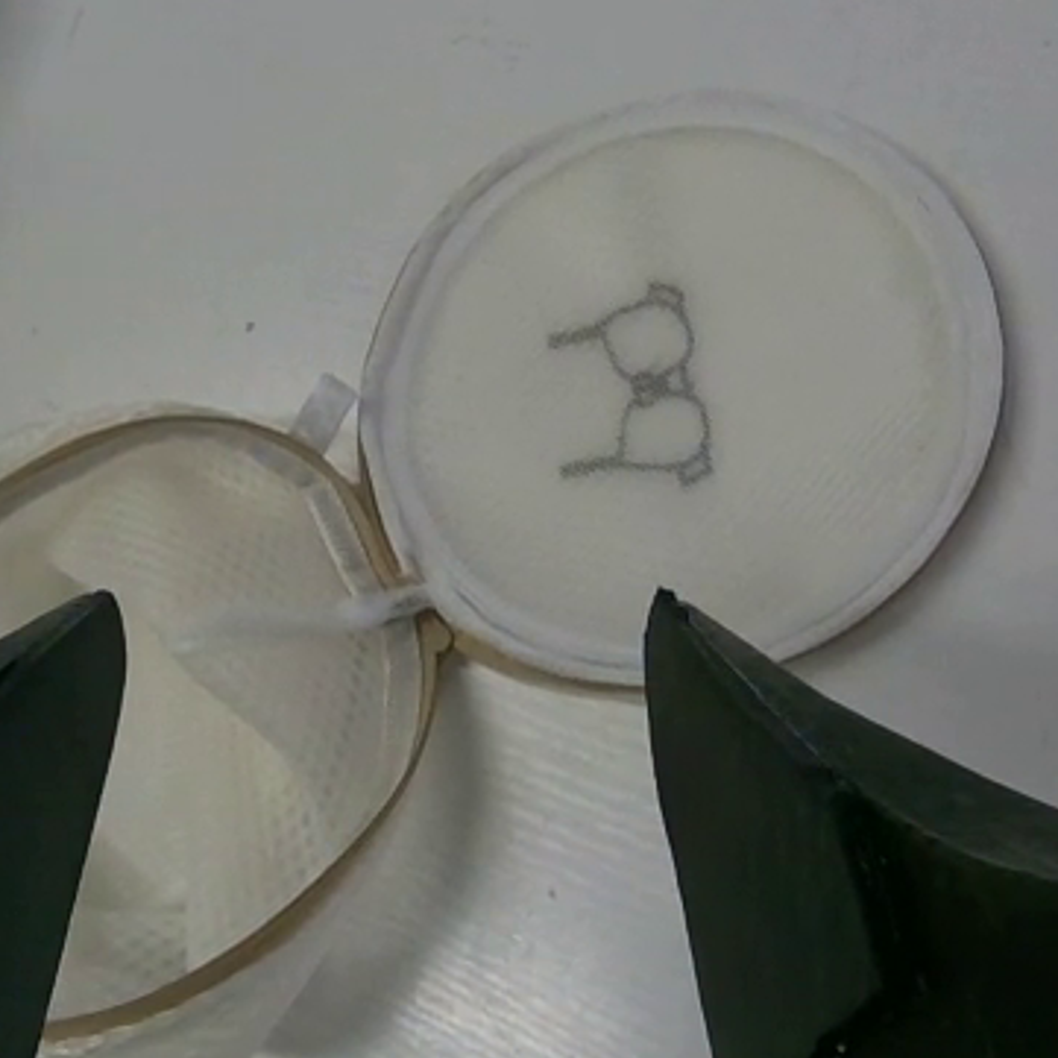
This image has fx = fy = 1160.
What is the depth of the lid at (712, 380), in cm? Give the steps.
True size ≈ 16.4 cm
Edges: (365, 445), (999, 327)
Size in pixels = √((999 - 365)² + (445 - 327)²) = 645 px
Depth = focal length × true size / size in pixels = 1160 × 16.4 / 645 = 29.5 cm
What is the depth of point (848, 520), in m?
0.272
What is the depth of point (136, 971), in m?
0.305
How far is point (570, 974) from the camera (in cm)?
26.9
